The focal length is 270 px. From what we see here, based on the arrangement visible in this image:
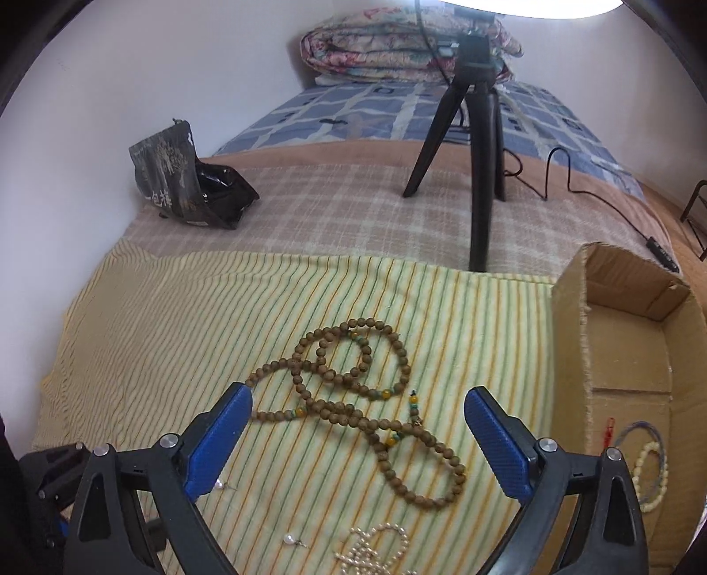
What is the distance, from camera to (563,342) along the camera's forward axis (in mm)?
141

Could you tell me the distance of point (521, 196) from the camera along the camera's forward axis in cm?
26.4

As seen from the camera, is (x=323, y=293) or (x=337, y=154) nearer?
(x=323, y=293)

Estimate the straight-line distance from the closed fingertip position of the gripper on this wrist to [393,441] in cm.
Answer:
5.7

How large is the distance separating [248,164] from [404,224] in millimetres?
319

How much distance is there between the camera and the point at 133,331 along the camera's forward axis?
9.30 inches

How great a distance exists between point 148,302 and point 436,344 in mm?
313

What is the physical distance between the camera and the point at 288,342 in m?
0.204

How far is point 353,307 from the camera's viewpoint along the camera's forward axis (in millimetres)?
211

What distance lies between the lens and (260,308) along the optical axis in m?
0.225

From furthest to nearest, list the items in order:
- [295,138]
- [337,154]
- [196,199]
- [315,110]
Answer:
[315,110], [295,138], [337,154], [196,199]

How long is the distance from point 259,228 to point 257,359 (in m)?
0.162

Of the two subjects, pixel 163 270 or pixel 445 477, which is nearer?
pixel 445 477

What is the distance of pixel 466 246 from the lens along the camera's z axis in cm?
23.5

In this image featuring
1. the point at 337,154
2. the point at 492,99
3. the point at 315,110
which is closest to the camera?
the point at 492,99

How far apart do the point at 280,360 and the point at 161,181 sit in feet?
1.034

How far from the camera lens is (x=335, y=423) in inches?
6.21

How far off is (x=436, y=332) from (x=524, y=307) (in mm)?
80

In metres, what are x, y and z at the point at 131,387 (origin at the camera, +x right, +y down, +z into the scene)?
(-0.230, 0.081, 0.199)

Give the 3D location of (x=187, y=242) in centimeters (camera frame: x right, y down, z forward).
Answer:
(-22.3, -8.6, 30.4)

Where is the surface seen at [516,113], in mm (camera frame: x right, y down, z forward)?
(414, -498, 473)

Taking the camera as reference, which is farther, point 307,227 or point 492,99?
point 307,227

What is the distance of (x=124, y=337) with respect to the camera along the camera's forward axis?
0.766 ft

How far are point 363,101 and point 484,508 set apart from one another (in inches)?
31.03

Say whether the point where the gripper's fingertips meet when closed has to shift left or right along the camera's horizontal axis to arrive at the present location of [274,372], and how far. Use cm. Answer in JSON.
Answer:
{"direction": "left", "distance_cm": 6.2}

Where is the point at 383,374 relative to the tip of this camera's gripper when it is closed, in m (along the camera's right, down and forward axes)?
(0.018, 0.009, 0.052)

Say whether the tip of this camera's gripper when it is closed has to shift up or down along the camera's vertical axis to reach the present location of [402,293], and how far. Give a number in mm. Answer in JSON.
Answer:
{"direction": "up", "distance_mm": 47}
